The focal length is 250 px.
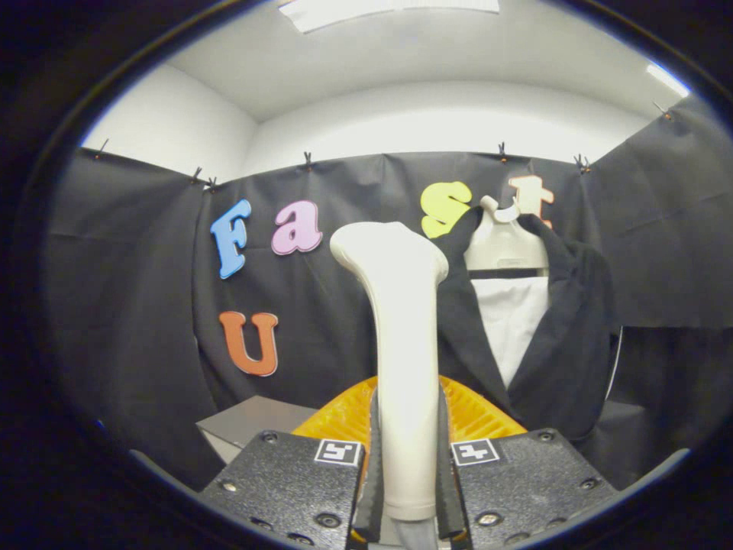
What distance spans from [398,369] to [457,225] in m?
0.273

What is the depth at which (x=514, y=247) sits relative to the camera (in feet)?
0.962

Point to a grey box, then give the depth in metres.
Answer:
(248, 424), 0.477 metres

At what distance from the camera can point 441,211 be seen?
74.2 centimetres

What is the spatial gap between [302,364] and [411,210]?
70.9 centimetres

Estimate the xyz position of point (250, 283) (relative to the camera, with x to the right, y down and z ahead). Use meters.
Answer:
(-0.447, 0.036, 0.861)

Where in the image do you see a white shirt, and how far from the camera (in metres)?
[510,320], 0.266 metres

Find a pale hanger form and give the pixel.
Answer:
(505,245)

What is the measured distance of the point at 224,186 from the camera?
93.5 cm

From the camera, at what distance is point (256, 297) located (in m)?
0.852

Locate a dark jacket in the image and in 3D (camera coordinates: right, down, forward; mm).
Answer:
[566, 329], at (249, 81, 227)

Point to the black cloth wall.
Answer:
[139, 306]

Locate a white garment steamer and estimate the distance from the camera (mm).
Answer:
(402, 344), 111 mm

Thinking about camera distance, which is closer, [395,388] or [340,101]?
[395,388]

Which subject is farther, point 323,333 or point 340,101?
point 340,101

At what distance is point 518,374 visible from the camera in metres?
0.237

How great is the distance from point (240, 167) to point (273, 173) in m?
0.476

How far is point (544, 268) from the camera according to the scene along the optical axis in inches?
10.76

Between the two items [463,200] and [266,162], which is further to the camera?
[266,162]

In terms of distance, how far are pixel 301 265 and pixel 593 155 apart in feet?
4.402

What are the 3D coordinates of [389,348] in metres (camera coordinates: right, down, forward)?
(0.010, 0.040, 0.113)

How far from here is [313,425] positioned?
8.5 cm

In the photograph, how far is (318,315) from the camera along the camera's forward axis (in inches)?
31.51
